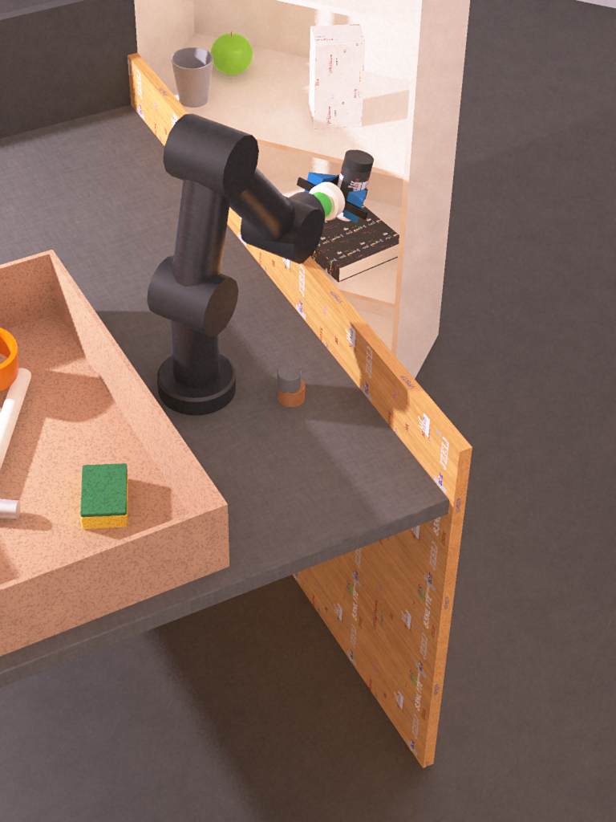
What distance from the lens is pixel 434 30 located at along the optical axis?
269.6cm

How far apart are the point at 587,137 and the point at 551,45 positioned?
0.455 meters

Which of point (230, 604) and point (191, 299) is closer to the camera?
point (191, 299)

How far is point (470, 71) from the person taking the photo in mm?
4225

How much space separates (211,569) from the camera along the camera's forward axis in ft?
6.815

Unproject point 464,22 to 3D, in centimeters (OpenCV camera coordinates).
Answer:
(28.8, -71.3, 288.4)

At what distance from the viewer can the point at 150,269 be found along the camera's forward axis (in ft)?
8.374

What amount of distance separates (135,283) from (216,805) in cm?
85.7

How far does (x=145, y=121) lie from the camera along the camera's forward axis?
9.394ft

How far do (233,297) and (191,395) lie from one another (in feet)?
0.537

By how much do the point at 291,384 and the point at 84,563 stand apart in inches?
19.00

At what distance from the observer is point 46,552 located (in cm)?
210.1

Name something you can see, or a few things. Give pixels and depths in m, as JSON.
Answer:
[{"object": "cylinder", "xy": [289, 378], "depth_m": 2.284}]

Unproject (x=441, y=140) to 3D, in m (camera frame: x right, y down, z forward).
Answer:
(0.252, -0.509, 2.965)

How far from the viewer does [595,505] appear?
3063 millimetres

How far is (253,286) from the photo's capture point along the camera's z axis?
8.284 ft

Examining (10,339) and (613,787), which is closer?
(10,339)

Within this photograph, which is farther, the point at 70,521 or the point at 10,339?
the point at 10,339
